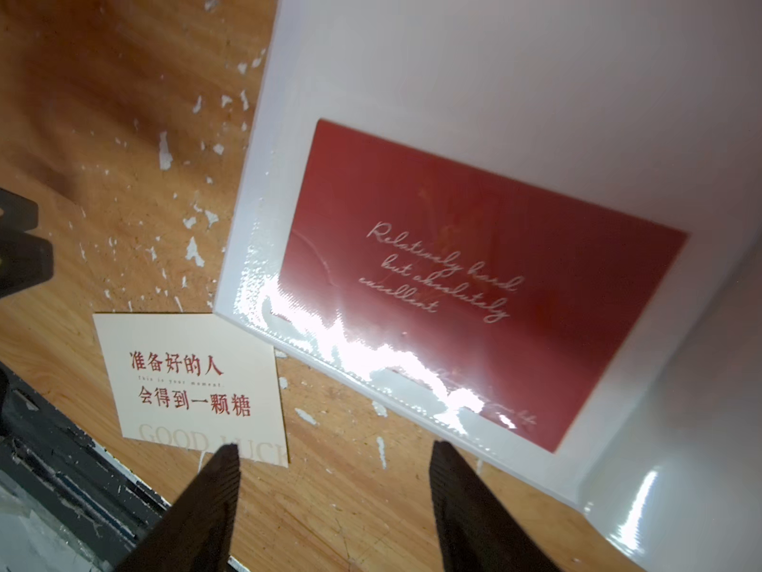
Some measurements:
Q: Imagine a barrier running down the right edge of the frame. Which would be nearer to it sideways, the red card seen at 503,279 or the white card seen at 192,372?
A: the red card
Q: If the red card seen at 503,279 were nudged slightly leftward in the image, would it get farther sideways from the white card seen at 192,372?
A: no
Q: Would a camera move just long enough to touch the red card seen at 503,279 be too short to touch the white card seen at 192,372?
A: yes
